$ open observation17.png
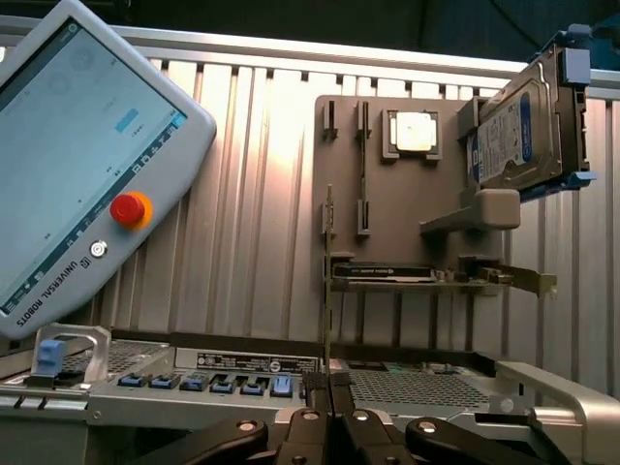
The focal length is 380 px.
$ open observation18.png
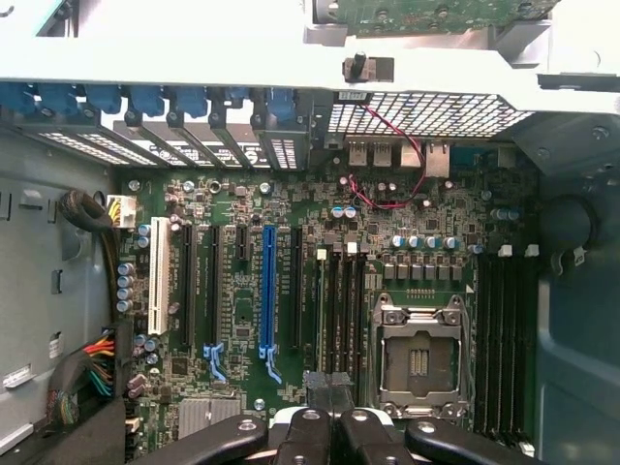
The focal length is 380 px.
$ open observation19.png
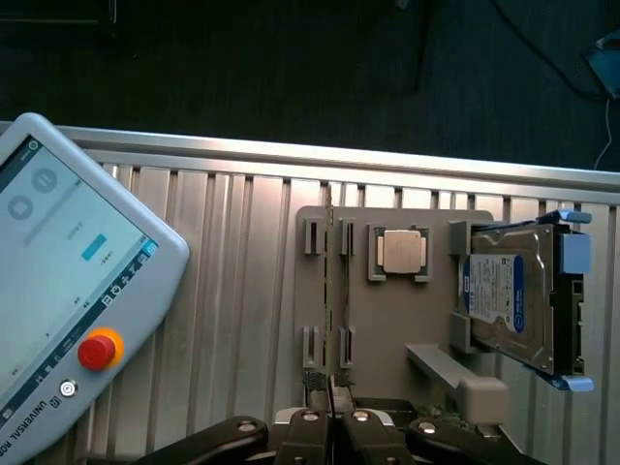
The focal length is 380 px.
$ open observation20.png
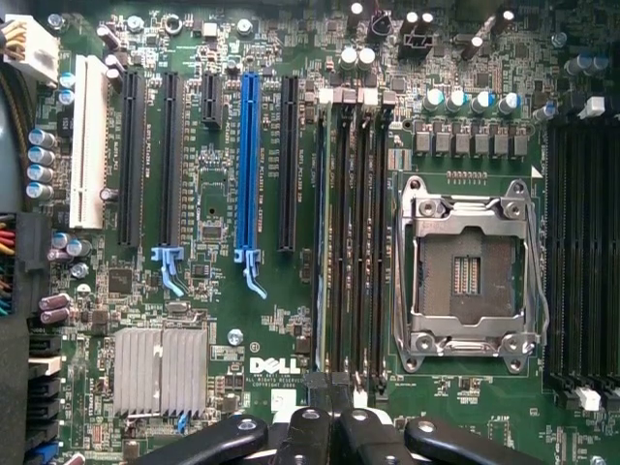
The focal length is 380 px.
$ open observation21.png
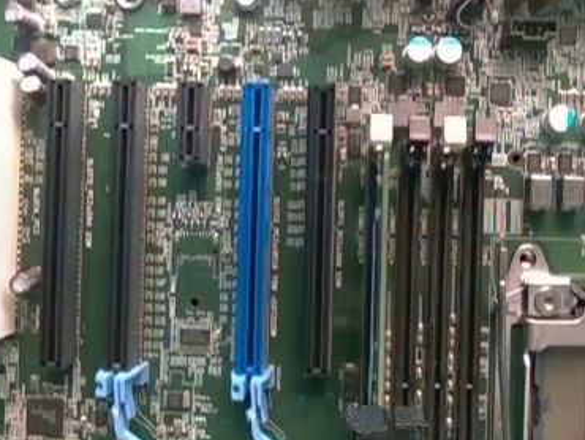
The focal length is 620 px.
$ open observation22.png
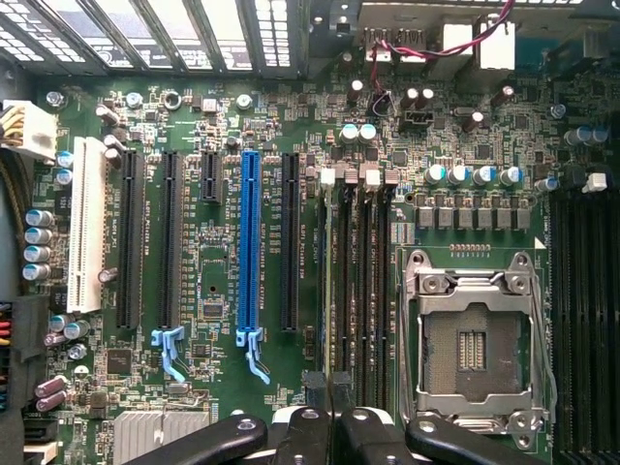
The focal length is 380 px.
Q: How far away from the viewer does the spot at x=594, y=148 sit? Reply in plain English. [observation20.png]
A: I'd estimate 204 millimeters.
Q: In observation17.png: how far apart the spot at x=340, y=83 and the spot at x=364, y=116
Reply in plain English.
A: 70 millimeters
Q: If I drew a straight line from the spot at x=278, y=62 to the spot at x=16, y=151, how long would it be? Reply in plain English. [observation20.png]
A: It comes to 146 millimeters.
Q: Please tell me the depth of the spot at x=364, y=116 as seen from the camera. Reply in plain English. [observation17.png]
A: Approximately 399 millimeters.
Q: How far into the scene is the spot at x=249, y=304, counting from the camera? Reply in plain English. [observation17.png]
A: Maybe 401 millimeters.
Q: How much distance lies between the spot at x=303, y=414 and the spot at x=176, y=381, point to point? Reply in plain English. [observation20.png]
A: roughly 120 millimeters
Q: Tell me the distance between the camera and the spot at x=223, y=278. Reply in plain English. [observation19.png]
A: 399 millimeters or so.
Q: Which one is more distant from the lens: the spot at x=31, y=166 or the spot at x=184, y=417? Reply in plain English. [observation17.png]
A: Farther: the spot at x=31, y=166
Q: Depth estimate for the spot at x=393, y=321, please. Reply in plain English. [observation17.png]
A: Close to 409 millimeters.
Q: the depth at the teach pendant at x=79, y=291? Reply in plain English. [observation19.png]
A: The camera is 360 millimeters from the teach pendant at x=79, y=291.
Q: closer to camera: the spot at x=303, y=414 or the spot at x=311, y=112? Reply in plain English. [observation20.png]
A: The closer one is the spot at x=303, y=414.
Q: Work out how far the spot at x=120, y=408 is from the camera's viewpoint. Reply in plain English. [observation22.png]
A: 195 millimeters from the camera.
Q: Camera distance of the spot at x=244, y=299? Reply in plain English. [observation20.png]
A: Estimated at 203 millimeters.
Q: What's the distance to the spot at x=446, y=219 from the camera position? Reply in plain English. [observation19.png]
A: Somewhere near 402 millimeters.
